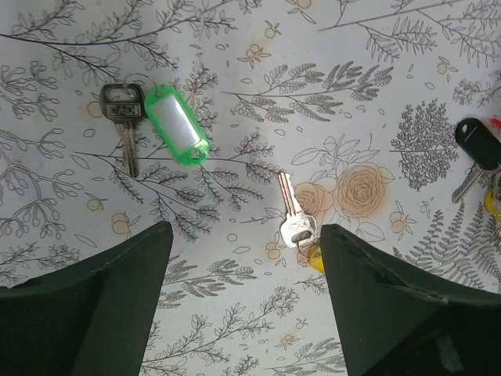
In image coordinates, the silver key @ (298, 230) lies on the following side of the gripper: right.
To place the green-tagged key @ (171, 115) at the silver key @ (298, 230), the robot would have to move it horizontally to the right in the image.
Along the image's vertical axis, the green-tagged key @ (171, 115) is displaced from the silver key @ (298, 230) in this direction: up.
